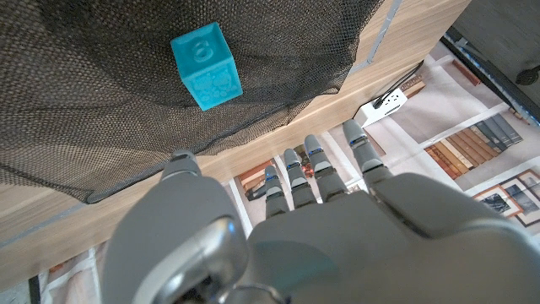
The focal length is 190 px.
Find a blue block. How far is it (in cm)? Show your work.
Location: (203, 56)
Edge pixels: (180, 78), (232, 56)
Span in the image = √((232 - 180)² + (78 - 56)²) = 56 px
Actual span ≈ 5.5 cm
Distance = focal length · actual span / span in the image = 190 · 5.5 / 56 = 18.7 cm
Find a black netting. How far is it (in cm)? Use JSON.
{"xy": [102, 112], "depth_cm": 23.6}
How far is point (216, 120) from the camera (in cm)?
34.2
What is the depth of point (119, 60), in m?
0.195
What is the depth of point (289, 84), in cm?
34.0
